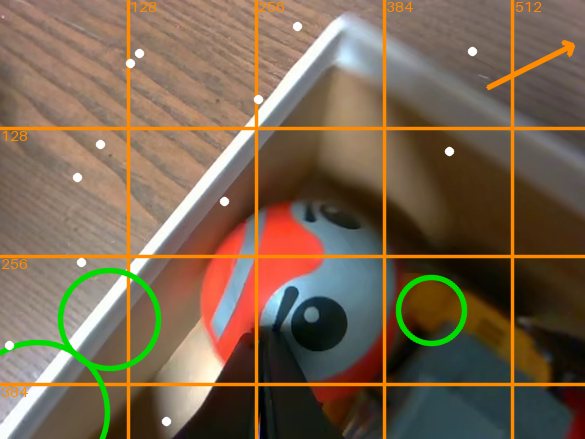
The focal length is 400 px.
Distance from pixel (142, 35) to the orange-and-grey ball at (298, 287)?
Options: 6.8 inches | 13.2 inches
6.8 inches
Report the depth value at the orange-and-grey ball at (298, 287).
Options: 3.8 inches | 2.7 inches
3.8 inches
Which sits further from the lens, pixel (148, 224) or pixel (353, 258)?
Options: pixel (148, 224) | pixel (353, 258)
pixel (148, 224)
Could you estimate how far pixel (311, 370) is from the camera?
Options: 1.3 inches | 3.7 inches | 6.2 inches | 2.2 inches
3.7 inches
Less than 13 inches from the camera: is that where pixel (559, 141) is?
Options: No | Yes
Yes
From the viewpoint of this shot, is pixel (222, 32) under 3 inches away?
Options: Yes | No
No
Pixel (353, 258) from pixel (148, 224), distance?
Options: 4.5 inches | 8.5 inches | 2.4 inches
4.5 inches
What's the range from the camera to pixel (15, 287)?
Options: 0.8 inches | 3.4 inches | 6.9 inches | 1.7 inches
6.9 inches
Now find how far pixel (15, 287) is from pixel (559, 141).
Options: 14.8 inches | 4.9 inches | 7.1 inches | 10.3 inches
10.3 inches
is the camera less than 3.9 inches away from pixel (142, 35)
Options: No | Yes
No
